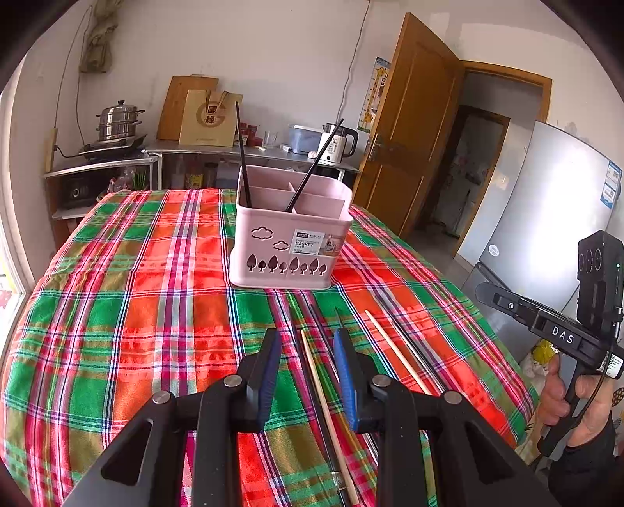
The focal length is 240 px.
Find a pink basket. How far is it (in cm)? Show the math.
Location: (291, 237)
Edge pixels: (235, 221), (348, 232)
Apparent span = sqrt((348 - 235)**2 + (232 - 221)**2) = 114 px
Physical span ~ 13.9 cm
Distance from the camera = focal length * physical span / apparent span = 240 * 13.9 / 114 = 29.3 cm
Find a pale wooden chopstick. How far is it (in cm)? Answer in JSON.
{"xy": [327, 418], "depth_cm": 19.1}
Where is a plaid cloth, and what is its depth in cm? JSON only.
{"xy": [117, 312], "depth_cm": 20.9}
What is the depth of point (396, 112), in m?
1.166
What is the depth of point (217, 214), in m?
0.462
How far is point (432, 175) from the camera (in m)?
1.684
